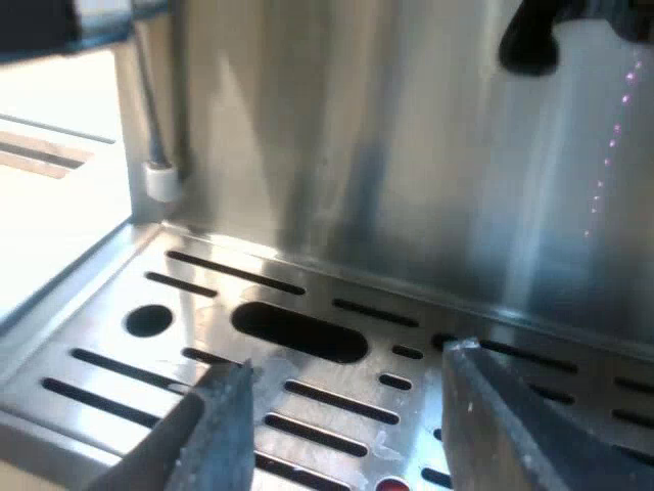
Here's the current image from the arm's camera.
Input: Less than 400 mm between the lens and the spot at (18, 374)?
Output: yes
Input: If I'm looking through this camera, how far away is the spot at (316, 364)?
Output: 230 mm
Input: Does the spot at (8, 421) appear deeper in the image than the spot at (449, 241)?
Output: no
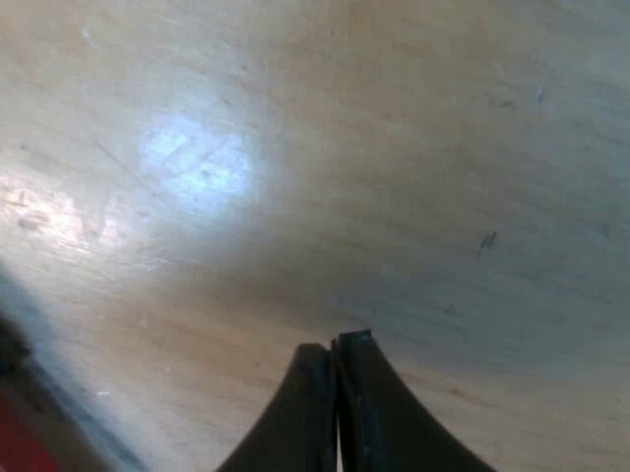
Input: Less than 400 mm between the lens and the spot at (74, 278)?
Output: yes
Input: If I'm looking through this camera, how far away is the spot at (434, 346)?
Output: 167 mm
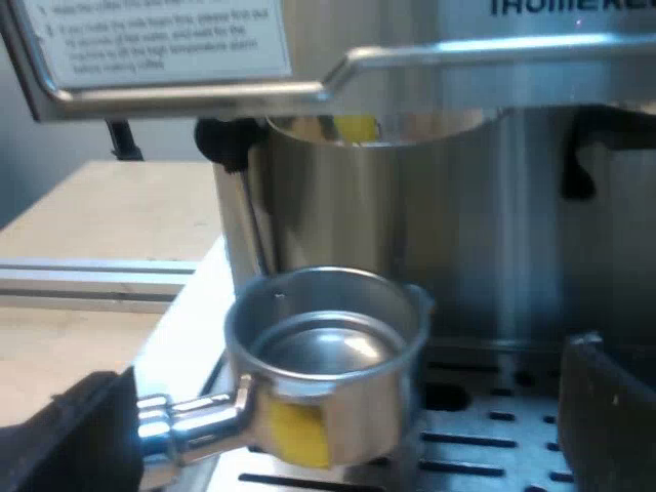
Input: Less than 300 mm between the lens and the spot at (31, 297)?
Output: no
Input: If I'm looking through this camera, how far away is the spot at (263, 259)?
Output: 331 mm
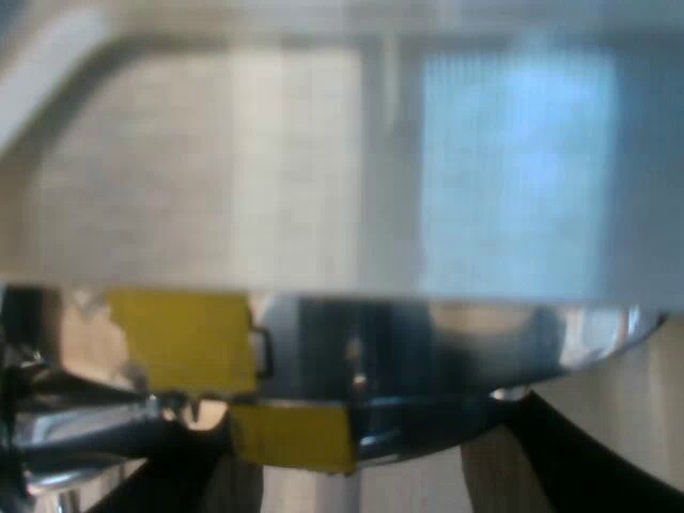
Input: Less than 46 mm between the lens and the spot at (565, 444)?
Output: no
